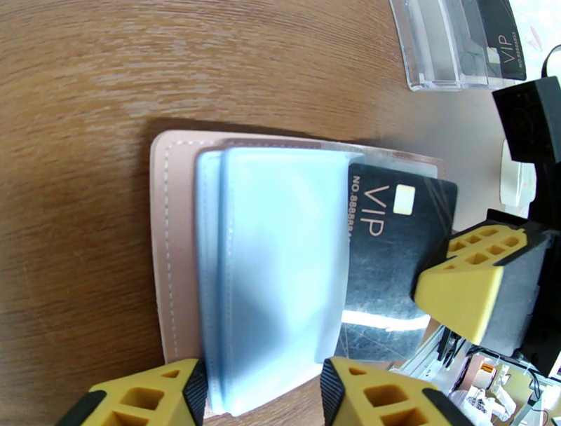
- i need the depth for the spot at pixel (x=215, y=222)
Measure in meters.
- About 0.076m.
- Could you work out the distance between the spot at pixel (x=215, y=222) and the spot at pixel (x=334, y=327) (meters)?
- About 0.069m, straight-line.
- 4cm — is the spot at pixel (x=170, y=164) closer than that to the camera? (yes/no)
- no
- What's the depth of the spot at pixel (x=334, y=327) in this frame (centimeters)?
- Maybe 11.3cm.
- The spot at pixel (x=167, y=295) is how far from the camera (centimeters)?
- It's about 7.6cm away.
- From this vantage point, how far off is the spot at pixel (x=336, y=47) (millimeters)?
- That's 96mm.
